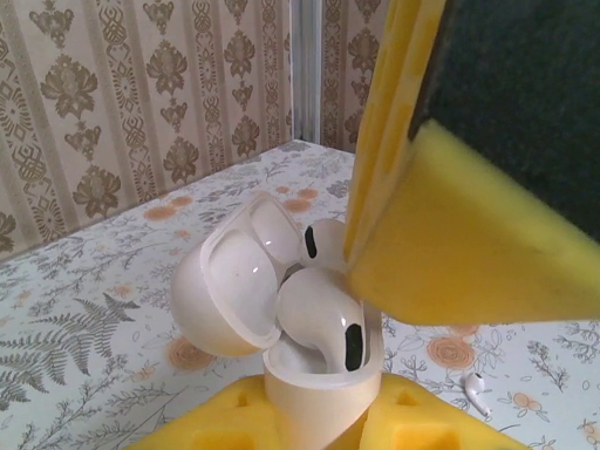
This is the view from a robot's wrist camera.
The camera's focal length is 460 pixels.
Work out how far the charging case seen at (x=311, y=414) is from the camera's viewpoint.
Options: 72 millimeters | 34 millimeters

72 millimeters

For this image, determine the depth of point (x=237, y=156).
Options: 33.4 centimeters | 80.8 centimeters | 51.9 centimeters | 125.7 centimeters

80.8 centimeters

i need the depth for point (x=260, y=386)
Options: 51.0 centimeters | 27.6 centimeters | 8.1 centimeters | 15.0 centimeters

8.1 centimeters

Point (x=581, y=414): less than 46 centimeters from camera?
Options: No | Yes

Yes

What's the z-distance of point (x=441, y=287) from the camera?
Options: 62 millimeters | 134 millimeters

62 millimeters

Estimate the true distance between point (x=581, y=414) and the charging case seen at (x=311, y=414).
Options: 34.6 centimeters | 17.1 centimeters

34.6 centimeters

